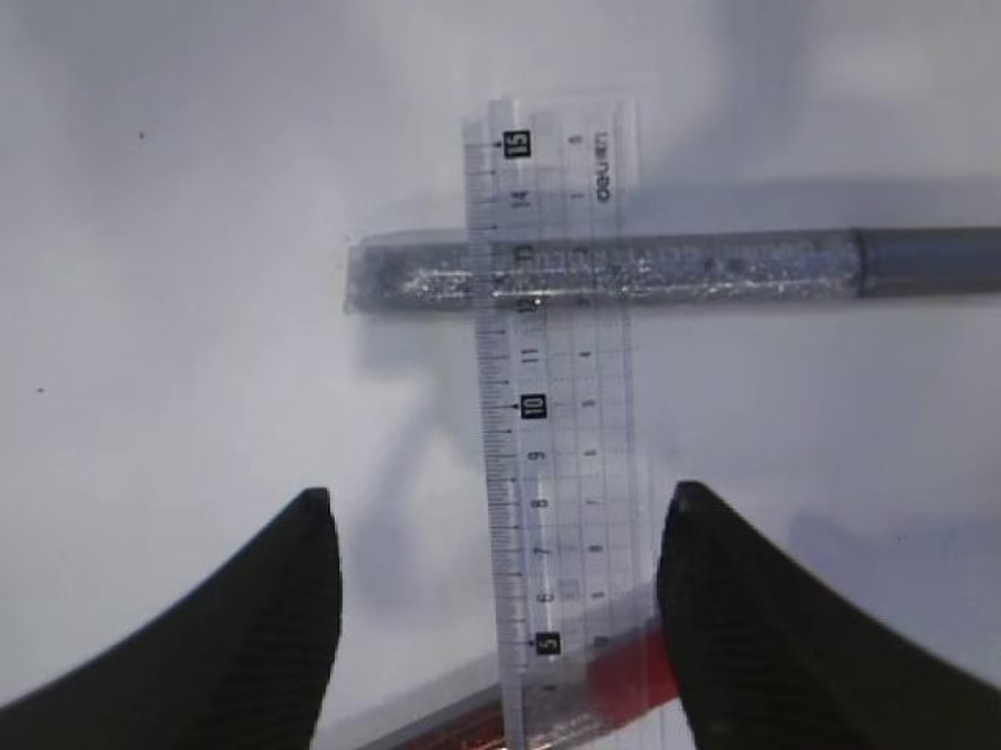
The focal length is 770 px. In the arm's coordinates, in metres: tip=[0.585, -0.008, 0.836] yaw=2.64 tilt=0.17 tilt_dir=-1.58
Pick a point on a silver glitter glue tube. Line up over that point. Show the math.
Silver glitter glue tube: at (657, 266)
Going straight down, the gripper lands at: (508, 413)
Gap right in the image: about 0.029 m
Gap up in the image: about 0.032 m
Image right, in the arm's axes = (cos(yaw), sin(yaw)) = (cos(2.64), sin(2.64)) = (-0.877, 0.481)
Image up, in the arm's axes = (-sin(yaw), cos(yaw)) = (-0.481, -0.877)
Move = gap right * image right + gap up * image up = 0.029 * (-0.877, 0.481) + 0.032 * (-0.481, -0.877) = (-0.041, -0.014) m
Goal = tip + move = (0.585, -0.008) + (-0.041, -0.014) = (0.544, -0.022) m
Distance to move = sqrt((-0.041)^2 + (-0.014)^2) = 0.043 m
Lined up already (within 0.02 m)? 0.043 >= 0.02, so no
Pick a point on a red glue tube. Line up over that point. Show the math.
Red glue tube: at (627, 680)
Going straight down, the gripper lands at: (508, 413)
Gap right in the image: about 0.026 m
Gap up in the image: about -0.056 m
Image right, in the arm's axes = (cos(yaw), sin(yaw)) = (cos(2.64), sin(2.64)) = (-0.877, 0.481)
Image up, in the arm's axes = (-sin(yaw), cos(yaw)) = (-0.481, -0.877)
Move = gap right * image right + gap up * image up = 0.026 * (-0.877, 0.481) + (-0.056) * (-0.481, -0.877) = (0.004, 0.062) m
Goal = tip + move = (0.585, -0.008) + (0.004, 0.062) = (0.589, 0.054) m
Distance to move = sqrt(0.004^2 + 0.062^2) = 0.062 m
Lined up already (within 0.02 m)? 0.062 >= 0.02, so no
